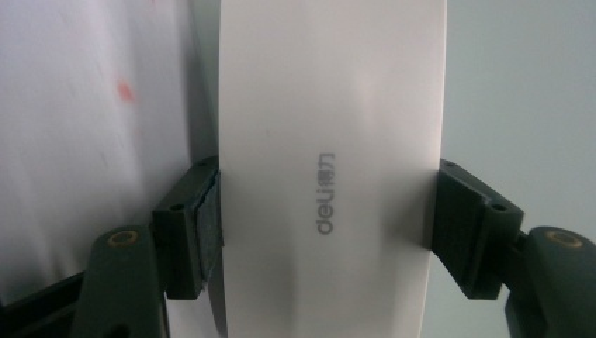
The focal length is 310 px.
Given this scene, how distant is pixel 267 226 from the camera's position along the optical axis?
0.295 feet

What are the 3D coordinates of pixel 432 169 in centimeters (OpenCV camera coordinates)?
(3.9, 0.0, 8.7)

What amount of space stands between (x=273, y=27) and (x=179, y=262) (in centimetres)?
6.5

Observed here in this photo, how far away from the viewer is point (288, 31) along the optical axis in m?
0.08

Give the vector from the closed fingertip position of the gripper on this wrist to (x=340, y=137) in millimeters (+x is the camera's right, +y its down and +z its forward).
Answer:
(3, -15, -27)

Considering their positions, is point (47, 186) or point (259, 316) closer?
point (47, 186)

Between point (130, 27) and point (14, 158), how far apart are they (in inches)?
1.90

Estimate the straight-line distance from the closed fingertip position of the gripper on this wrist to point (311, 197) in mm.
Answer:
25

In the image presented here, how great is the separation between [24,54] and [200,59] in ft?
0.18

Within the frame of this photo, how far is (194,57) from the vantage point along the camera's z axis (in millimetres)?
111

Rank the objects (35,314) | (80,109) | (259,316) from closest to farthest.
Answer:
(35,314) < (80,109) < (259,316)

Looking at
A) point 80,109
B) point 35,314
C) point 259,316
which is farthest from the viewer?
point 259,316

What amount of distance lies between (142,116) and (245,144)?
33 mm

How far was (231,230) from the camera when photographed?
0.09m

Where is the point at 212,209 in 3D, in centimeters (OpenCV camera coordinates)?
(-2.3, 1.1, 8.2)

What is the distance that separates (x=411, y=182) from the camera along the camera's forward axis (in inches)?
3.45

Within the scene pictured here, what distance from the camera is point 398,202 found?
88 millimetres

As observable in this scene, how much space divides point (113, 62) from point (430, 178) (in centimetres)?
9.5

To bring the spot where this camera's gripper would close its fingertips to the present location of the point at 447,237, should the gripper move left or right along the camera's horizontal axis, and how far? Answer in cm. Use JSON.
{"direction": "right", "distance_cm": 3.3}

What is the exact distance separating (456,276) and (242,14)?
0.09 metres

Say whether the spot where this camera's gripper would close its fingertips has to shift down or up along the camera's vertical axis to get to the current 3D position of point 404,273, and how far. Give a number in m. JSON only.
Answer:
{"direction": "down", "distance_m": 0.025}

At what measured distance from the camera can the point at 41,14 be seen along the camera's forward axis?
0.07m

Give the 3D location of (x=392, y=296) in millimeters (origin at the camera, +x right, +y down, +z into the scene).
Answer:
(29, 39, 93)

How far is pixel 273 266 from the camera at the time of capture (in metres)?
0.09

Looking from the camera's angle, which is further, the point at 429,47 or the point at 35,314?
the point at 429,47

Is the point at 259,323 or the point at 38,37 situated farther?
the point at 259,323

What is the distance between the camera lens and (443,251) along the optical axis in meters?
0.09
